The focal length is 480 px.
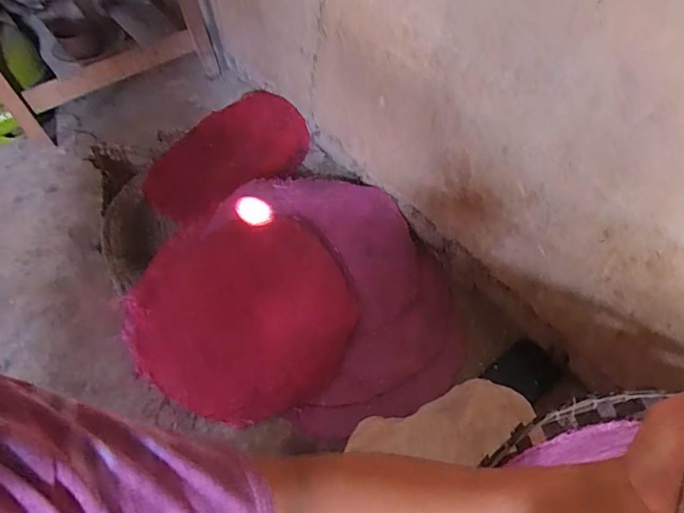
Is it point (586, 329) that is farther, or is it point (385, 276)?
point (385, 276)

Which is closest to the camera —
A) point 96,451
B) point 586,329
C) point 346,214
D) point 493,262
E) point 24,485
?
point 24,485

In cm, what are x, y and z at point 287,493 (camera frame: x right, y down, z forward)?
(-3.5, 15.7, 32.6)

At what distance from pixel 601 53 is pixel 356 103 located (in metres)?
0.509

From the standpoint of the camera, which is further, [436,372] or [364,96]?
[364,96]

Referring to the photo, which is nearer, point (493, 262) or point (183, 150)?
point (493, 262)

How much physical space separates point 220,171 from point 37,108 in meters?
0.414

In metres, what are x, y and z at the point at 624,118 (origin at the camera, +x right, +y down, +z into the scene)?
(0.270, -0.132, 0.442)

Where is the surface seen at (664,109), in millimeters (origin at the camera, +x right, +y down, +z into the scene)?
(284, -129, 404)

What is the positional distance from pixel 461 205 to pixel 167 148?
823 millimetres

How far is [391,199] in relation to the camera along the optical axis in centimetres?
92.8

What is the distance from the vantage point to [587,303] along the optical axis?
61.6 centimetres

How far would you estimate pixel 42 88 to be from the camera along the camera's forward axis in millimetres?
1194

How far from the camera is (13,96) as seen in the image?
1.163 m

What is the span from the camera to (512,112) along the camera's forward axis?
1.826 feet

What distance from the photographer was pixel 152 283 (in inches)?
35.88

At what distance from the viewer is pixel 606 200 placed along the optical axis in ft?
1.678

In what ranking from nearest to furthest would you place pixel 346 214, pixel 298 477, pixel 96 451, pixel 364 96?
pixel 96 451, pixel 298 477, pixel 364 96, pixel 346 214

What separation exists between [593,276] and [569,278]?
0.042 metres

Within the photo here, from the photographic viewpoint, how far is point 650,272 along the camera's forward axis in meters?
0.508

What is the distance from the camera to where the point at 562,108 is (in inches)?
19.45

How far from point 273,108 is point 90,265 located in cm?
52.6

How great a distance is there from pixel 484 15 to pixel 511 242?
307 mm
